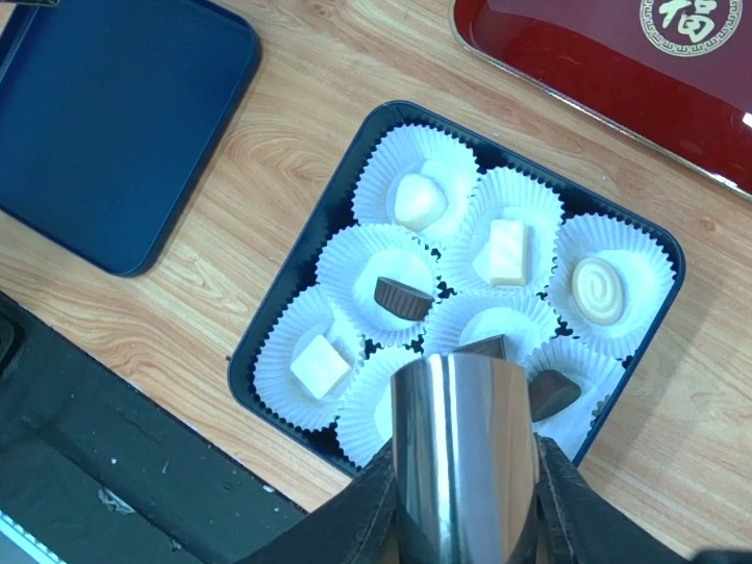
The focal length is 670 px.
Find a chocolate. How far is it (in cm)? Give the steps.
Position in the image: (507, 253)
Edge pixels: (506, 221), (506, 284)
Apparent span = 284 - 221 = 63 px
True span ~ 3.5 cm
Distance from the camera = focal length * true span / apparent span = 670 * 3.5 / 63 = 37.2 cm
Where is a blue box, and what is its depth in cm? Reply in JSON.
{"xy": [285, 290], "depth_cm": 36.3}
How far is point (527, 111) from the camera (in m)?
0.394
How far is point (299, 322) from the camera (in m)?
0.373
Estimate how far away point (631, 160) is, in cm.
38.0
